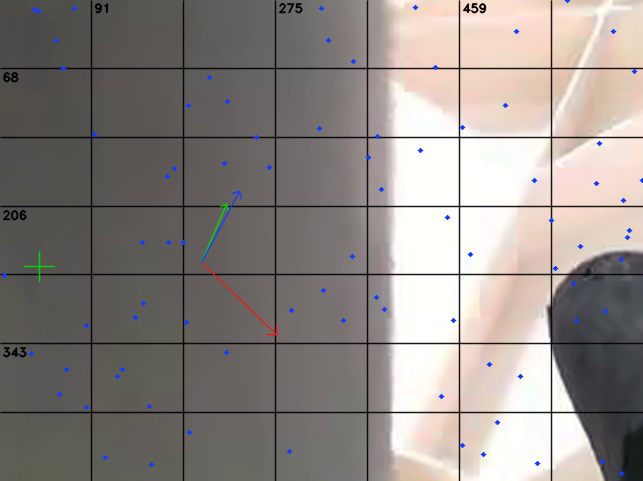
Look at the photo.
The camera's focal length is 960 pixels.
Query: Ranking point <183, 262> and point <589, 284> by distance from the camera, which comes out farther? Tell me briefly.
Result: Point <589, 284>, I'd say.
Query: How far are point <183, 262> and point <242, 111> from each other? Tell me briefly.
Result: I get 0.4 inches.
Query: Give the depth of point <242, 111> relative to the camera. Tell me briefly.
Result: It's roughly 2.0 inches from the lens.
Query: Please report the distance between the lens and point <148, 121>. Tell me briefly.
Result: It's about 1.9 inches away.
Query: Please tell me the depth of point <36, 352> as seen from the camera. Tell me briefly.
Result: About 2.1 inches from the camera.
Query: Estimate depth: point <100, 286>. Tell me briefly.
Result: I'd say 2.0 inches.
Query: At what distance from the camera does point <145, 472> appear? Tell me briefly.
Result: About 2.2 inches from the camera.
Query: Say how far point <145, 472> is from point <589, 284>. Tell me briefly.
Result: About 2.1 inches, straight-line.
